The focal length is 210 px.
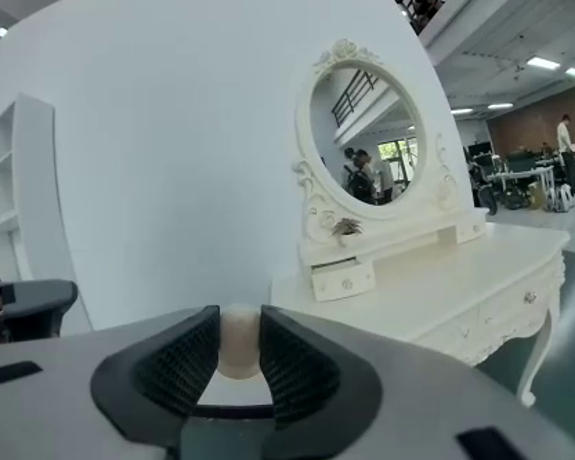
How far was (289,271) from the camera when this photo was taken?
815 mm

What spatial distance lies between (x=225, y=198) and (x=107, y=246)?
620 millimetres

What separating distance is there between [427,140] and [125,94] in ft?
4.359

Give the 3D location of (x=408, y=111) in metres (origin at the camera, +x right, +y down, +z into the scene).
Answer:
(0.531, -0.474, 0.762)

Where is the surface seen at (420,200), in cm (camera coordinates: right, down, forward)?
(52.1, -9.8, 76.9)

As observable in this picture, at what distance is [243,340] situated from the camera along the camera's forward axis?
0.354ft

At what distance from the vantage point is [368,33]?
69.6 cm

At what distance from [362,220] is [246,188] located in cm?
44.2

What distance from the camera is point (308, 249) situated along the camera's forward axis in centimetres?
76.3

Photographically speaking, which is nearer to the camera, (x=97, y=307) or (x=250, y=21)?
(x=250, y=21)

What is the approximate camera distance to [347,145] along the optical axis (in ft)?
2.654

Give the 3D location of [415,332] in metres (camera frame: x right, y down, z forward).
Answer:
(0.255, 0.203, 0.382)

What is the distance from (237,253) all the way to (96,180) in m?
0.748

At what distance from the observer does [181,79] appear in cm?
66.2

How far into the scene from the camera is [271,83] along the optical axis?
0.705m

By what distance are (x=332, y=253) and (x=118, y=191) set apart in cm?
90.7

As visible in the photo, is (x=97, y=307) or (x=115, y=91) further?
(x=97, y=307)

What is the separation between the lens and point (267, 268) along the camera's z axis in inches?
31.76

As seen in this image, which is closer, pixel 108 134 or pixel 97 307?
pixel 108 134

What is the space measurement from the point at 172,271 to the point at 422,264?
3.004 feet

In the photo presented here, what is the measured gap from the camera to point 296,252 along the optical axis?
807 mm
